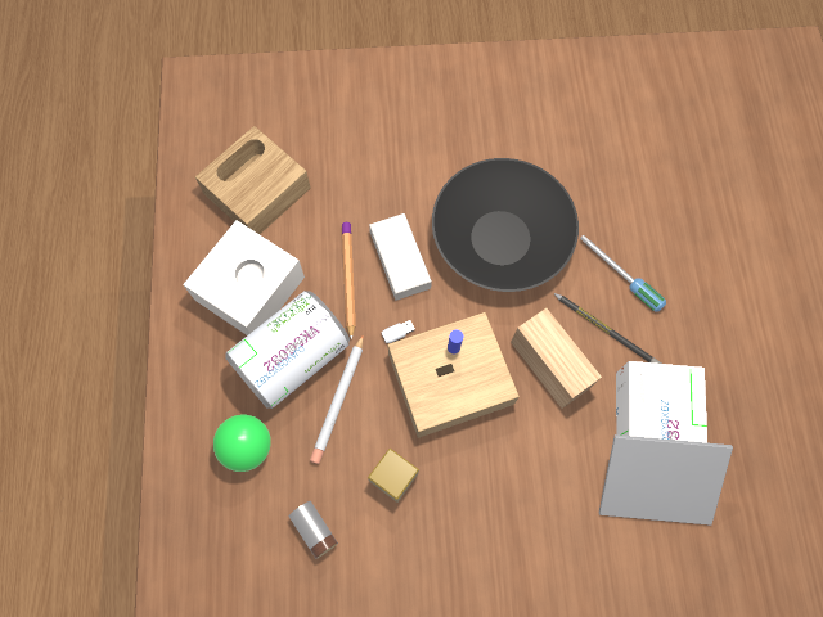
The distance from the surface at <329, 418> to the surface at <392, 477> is 95 mm.
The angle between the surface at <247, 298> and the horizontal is 0 degrees.
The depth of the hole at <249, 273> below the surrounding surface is 12 mm.
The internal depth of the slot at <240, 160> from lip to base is 33 mm.
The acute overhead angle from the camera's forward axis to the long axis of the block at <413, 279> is 22 degrees.
